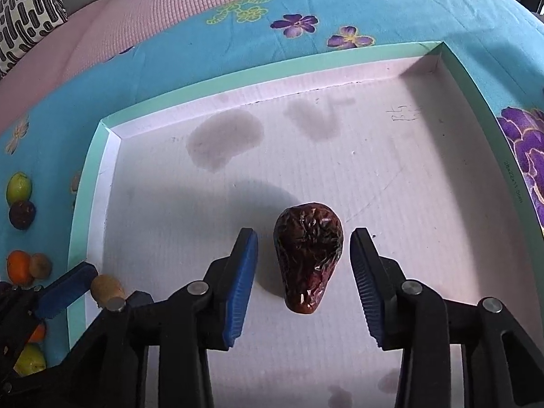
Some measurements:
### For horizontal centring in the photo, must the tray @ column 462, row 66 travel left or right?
left

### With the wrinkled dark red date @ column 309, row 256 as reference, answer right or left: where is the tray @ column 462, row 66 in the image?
right

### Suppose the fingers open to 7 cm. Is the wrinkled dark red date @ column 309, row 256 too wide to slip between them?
no

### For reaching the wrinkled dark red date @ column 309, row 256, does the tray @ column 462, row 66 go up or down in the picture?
down

